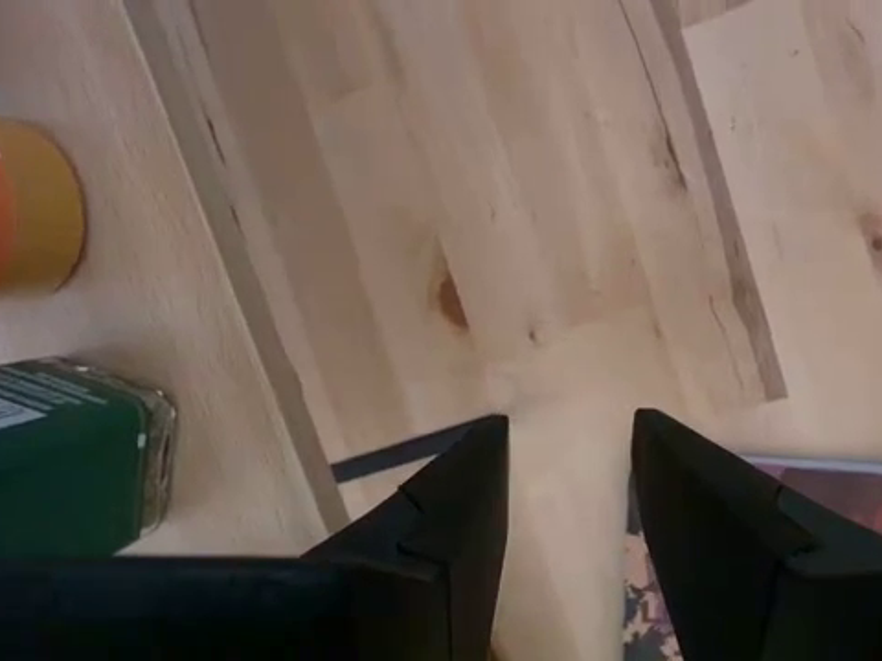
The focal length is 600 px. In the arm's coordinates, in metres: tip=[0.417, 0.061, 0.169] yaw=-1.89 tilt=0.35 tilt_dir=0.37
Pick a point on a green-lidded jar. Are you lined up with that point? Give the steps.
Green-lidded jar: pixel (52, 432)
Spot straight below the gripper: (631, 348)
Error right in the image ≈ -0.113 m
Error up in the image ≈ -0.004 m
Image right, in the arm's axes = (cos(yaw), sin(yaw)) = (cos(-1.89), sin(-1.89)) = (-0.314, -0.949)
Image up, in the arm's axes = (-sin(yaw), cos(yaw)) = (0.949, -0.314)
Move = error right × image right + error up × image up = -0.113 × (-0.314, -0.949) + (-0.004) × (0.949, -0.314) = (0.032, 0.108) m
Goal = tip + move = (0.417, 0.061) + (0.032, 0.108) = (0.449, 0.169) m
Length of the move = √(0.032² + 0.108²) = 0.113 m
Lined up (within 0.02 m)? 0.113 ≥ 0.02, so no
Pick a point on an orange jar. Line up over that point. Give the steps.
Orange jar: pixel (8, 199)
Spot straight below the gripper: (631, 348)
Error right in the image ≈ -0.133 m
Error up in the image ≈ 0.048 m
Image right, in the arm's axes = (cos(yaw), sin(yaw)) = (cos(-1.89), sin(-1.89)) = (-0.314, -0.949)
Image up, in the arm's axes = (-sin(yaw), cos(yaw)) = (0.949, -0.314)
Move = error right × image right + error up × image up = -0.133 × (-0.314, -0.949) + 0.048 × (0.949, -0.314) = (0.087, 0.111) m
Goal = tip + move = (0.417, 0.061) + (0.087, 0.111) = (0.504, 0.172) m
Length of the move = √(0.087² + 0.111²) = 0.141 m
Lined up to begin with (within 0.02 m)? 0.141 ≥ 0.02, so no
